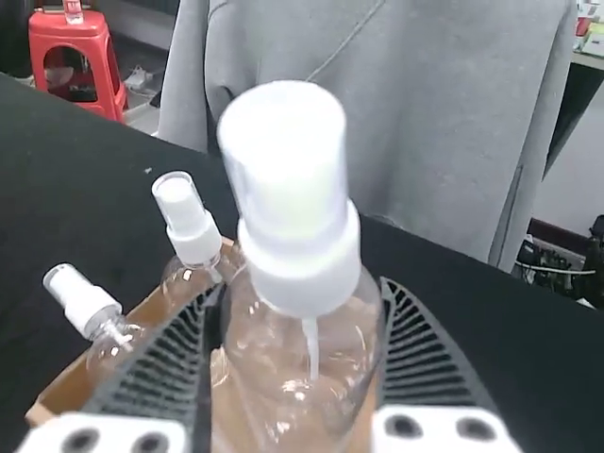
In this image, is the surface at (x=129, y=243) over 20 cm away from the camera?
Yes.

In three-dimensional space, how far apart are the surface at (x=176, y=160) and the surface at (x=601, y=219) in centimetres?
165.2 cm.

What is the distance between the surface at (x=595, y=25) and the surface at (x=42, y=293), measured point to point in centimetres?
158.9 cm.

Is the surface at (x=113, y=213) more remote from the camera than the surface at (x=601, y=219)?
No.

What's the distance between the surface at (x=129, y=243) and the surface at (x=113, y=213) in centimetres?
4.3 cm.

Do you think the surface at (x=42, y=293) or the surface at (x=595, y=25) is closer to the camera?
The surface at (x=42, y=293).

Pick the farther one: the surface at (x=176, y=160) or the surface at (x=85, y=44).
The surface at (x=85, y=44).

